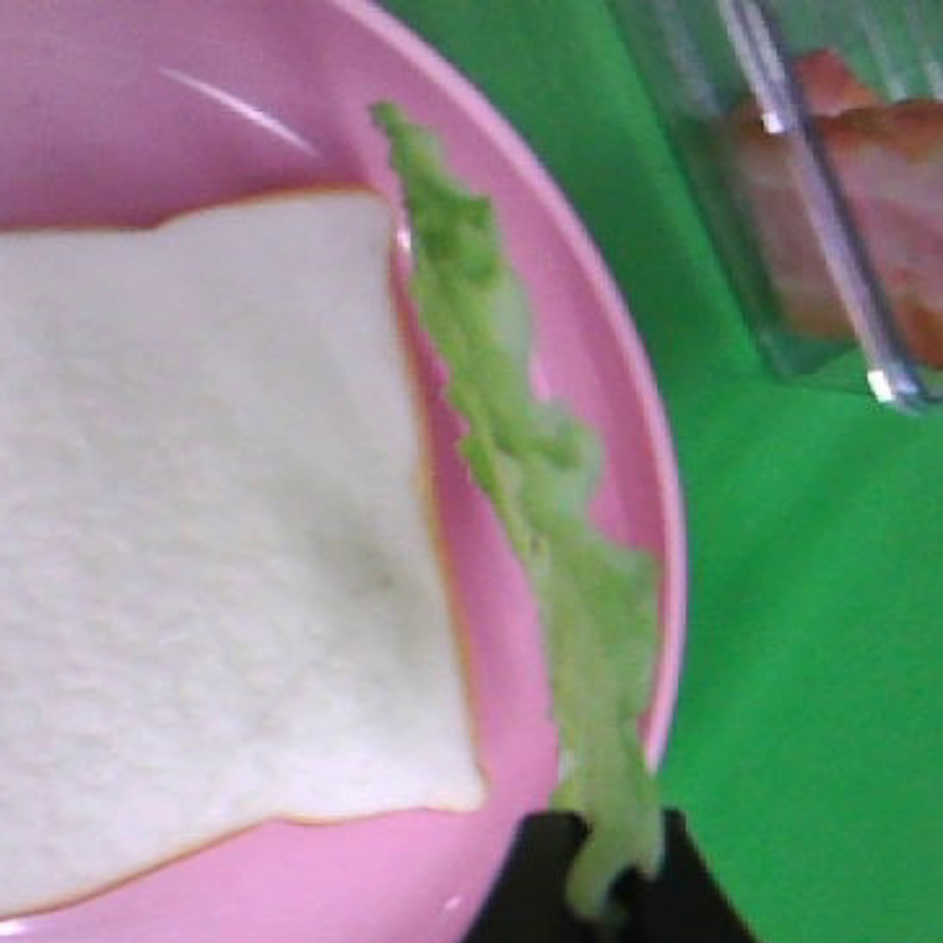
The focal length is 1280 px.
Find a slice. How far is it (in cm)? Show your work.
Position in the image: (107, 611)
Opposite edges: (48, 231), (125, 876)
Size in pixels = sqrt((125 - 48)^2 + (876 - 231)^2) = 650 px
Real size ≈ 9.8 cm
Depth = focal length * real size / size in pixels = 1280 * 9.8 / 650 = 19.3 cm
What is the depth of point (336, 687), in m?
0.210
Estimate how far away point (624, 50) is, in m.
0.253
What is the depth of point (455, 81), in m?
0.205
